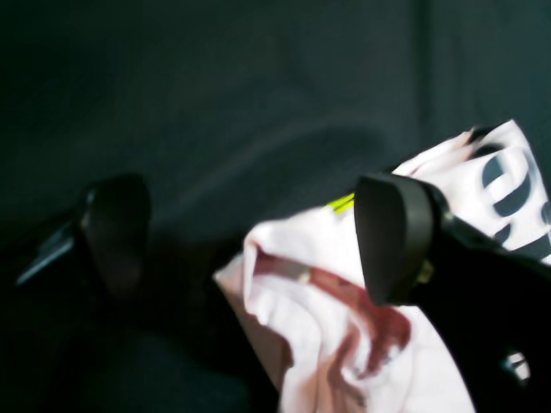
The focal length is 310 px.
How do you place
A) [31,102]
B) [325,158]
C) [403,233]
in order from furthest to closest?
[325,158]
[31,102]
[403,233]

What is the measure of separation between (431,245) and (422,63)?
0.223m

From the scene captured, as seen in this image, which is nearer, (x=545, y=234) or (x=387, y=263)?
(x=387, y=263)

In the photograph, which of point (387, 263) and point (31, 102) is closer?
point (387, 263)

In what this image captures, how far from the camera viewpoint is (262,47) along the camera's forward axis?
0.197m

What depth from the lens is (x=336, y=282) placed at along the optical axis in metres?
0.172

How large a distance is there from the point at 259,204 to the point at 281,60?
9.4cm

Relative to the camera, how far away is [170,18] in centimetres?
17.6

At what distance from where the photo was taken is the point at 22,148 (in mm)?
143

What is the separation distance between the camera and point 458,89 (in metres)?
0.263

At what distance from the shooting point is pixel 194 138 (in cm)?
17.6

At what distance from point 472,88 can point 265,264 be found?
0.239 meters

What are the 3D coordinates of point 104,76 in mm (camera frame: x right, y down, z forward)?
(-90, -69, 160)

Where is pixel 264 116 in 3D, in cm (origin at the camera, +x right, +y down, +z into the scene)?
(-0.7, -5.6, 19.4)

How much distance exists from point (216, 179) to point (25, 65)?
11.0cm

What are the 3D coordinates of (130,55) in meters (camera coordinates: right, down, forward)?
(-0.079, -0.082, 0.166)

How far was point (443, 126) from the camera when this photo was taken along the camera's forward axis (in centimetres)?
25.3

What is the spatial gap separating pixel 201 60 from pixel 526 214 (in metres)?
0.239

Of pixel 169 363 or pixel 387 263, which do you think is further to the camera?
pixel 169 363

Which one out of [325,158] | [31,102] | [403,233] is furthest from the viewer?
[325,158]

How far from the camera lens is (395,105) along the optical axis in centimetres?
23.4

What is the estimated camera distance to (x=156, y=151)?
0.168 m

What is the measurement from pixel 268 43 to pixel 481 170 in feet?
0.526
